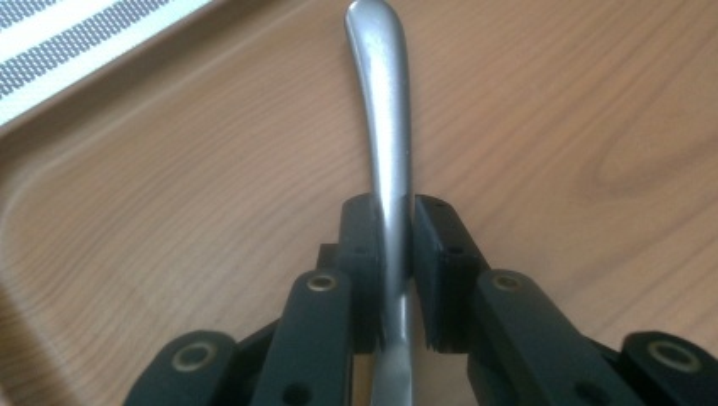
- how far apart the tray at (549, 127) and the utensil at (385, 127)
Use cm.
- 6.6 cm
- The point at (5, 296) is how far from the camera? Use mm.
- 105 mm
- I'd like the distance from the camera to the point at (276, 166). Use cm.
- 11.8 cm
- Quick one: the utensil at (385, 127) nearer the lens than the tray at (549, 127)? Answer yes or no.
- yes
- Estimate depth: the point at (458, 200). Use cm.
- 12.0 cm
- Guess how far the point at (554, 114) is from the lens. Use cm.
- 12.8 cm
